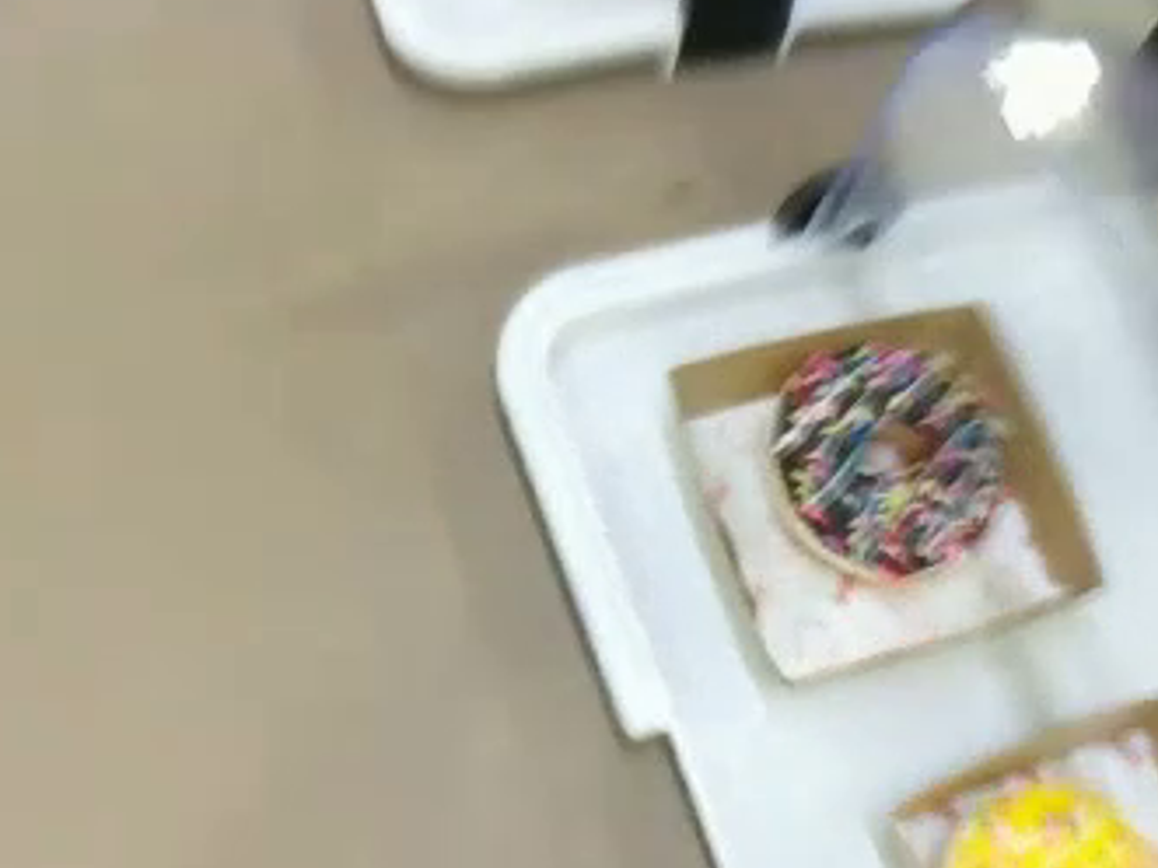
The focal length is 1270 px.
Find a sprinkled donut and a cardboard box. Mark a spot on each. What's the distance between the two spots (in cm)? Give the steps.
Sprinkled donut: at (886, 446), depth ~ 47.1 cm
Cardboard box: at (939, 607), depth ~ 48.6 cm
Gap in the image plane ~ 6.4 cm
Depth gap = 48.6 - 47.1 = 1.5 cm
Total distance = sqrt(gap in the image plane**2 + depth gap**2) = sqrt(6.4**2 + 1.5**2) = 6.6 cm
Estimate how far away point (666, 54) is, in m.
0.537
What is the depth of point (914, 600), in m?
0.485
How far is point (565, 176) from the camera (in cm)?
51.9
